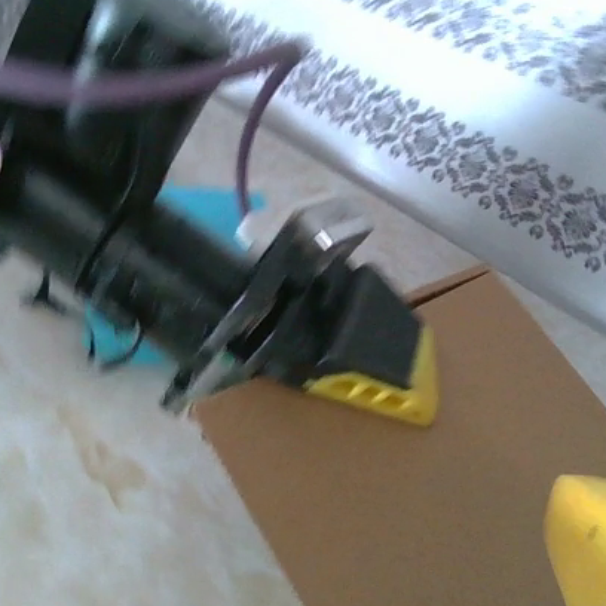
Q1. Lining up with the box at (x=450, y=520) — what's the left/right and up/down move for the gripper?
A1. right by 74 mm, down by 105 mm

